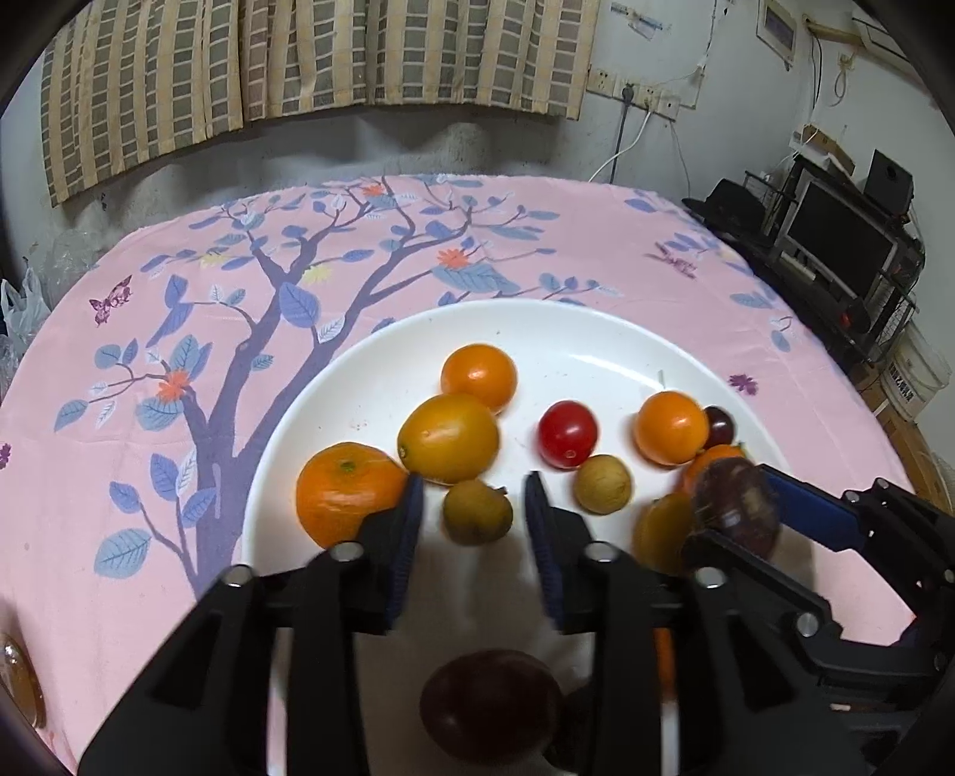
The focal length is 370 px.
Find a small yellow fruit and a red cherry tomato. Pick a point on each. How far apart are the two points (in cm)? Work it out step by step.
Small yellow fruit: at (601, 480), depth: about 13.9 cm
Red cherry tomato: at (568, 432), depth: about 15.3 cm
Difference in the image plane: about 2.2 cm
Depth difference = 15.3 - 13.9 = 1.4 cm
Distance = sqrt(difference in the image plane^2 + depth difference^2) = sqrt(2.2^2 + 1.4^2) = 2.6 cm
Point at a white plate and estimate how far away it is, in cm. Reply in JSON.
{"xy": [469, 599], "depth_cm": 12.4}
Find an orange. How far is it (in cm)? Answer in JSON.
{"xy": [350, 480], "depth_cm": 11.4}
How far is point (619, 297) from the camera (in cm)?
28.5
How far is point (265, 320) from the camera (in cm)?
21.9
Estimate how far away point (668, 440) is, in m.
0.155
